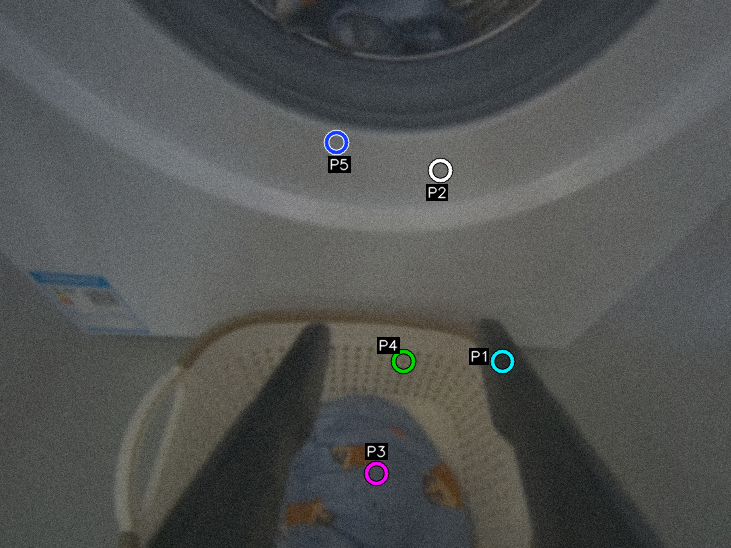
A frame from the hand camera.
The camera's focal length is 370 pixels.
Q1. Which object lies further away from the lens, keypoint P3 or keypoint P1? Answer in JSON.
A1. {"result": "keypoint P3"}

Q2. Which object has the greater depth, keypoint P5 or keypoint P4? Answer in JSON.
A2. {"result": "keypoint P4"}

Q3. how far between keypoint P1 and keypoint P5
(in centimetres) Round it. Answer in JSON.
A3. {"result_cm": 22}

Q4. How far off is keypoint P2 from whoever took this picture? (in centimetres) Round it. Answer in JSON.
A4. {"result_cm": 28}

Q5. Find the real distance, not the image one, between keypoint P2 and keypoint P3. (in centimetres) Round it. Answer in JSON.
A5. {"result_cm": 29}

